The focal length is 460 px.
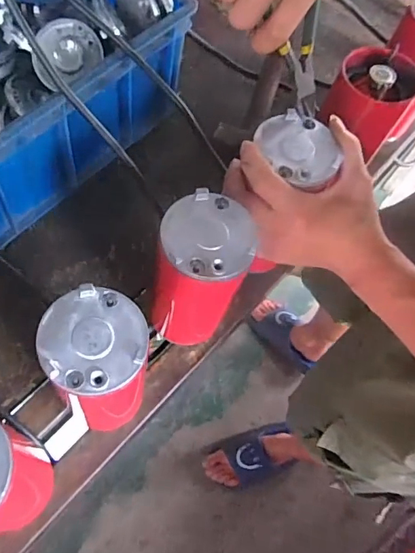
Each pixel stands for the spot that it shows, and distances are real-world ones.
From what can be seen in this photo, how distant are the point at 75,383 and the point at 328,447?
50.4 centimetres

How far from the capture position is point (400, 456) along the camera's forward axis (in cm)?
53.7

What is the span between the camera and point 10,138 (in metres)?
0.40

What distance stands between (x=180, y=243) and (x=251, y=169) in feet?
0.30

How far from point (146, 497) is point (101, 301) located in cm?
103.7

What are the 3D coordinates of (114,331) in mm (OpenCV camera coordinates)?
(-67, 39, 307)

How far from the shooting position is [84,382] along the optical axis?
0.945 ft

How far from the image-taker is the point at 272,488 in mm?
1201

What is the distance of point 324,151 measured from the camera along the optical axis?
1.344 ft

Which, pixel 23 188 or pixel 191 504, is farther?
pixel 191 504

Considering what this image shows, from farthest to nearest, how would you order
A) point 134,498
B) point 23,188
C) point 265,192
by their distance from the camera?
point 134,498 > point 23,188 > point 265,192

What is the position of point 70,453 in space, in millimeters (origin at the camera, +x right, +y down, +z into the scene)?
(-134, 170, 418)

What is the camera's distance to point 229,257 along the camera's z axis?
1.143 feet

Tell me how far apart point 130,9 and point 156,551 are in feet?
3.83

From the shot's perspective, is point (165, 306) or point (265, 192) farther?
point (165, 306)

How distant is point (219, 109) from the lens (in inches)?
24.47

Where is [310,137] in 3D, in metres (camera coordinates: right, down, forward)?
(0.084, -0.119, 0.414)

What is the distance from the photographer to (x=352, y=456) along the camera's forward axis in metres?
0.66

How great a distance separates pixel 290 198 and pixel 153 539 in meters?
1.07

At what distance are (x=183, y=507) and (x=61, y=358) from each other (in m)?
1.05

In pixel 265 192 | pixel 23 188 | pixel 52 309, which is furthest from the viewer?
pixel 23 188

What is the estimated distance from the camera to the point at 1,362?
0.45 meters
